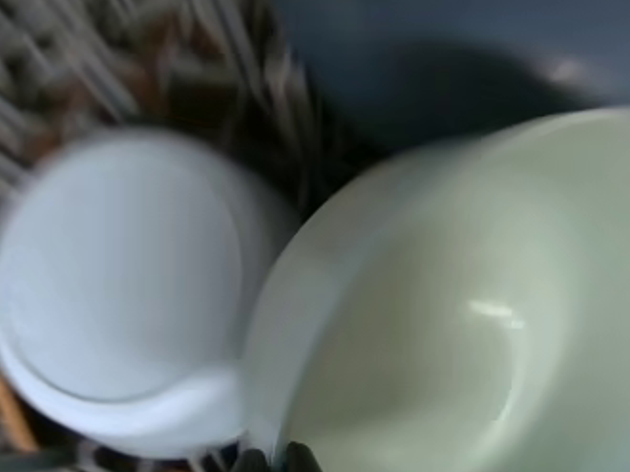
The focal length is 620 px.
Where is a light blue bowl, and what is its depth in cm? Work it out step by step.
Pixel: (125, 304)
Endpoints: (86, 436), (168, 132)
Size in the image = √((168 - 86)² + (436 - 132)²) = 315 px
True size ≈ 10.0 cm
Distance = focal length · true size / size in the image = 620 · 10.0 / 315 = 19.7 cm
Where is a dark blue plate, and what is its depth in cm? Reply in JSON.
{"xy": [554, 8], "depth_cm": 16.6}
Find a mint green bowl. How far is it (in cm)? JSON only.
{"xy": [554, 352], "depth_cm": 15.1}
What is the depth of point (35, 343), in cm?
19.5
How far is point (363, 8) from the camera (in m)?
0.184
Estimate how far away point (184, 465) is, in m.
0.261
